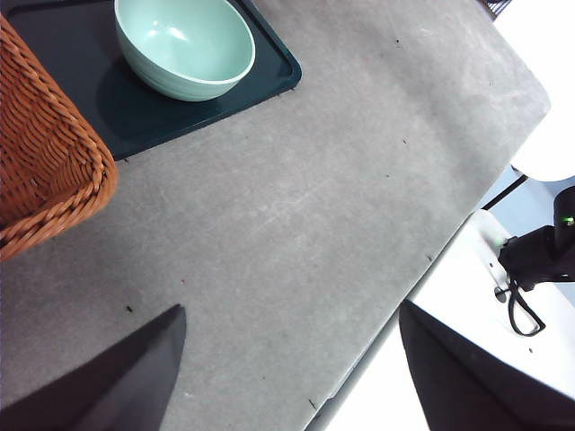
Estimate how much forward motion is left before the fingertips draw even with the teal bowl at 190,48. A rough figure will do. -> approximately 0.33 m
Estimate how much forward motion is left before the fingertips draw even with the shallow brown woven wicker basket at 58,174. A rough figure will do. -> approximately 0.16 m
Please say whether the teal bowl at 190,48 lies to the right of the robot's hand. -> no
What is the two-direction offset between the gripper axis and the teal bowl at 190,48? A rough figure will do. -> left: 0.10 m, up: 0.08 m
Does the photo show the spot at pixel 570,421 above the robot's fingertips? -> no
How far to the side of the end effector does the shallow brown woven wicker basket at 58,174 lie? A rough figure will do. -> left: 0.16 m
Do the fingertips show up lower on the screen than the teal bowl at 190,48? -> yes
